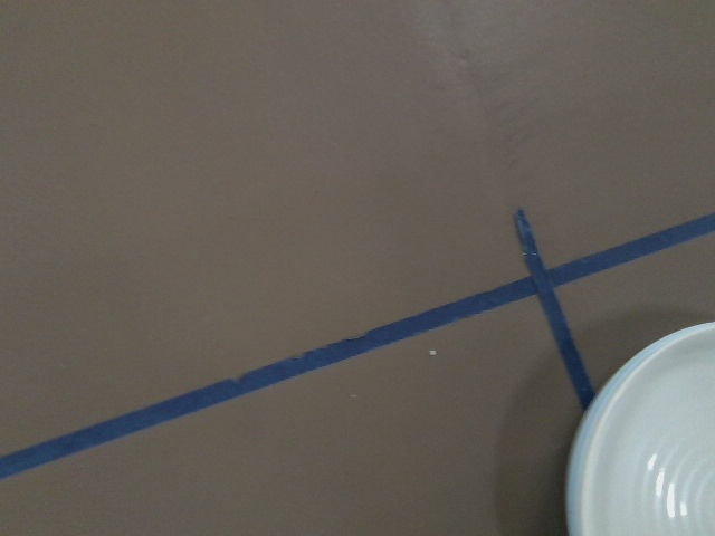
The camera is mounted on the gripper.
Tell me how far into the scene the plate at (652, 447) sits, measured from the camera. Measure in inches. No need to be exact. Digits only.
10
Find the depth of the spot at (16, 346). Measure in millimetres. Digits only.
261
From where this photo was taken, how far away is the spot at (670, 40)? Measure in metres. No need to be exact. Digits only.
0.30
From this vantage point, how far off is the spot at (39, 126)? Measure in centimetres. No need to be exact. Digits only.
27
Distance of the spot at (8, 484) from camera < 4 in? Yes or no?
no
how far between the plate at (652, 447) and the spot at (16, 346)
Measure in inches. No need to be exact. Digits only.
13
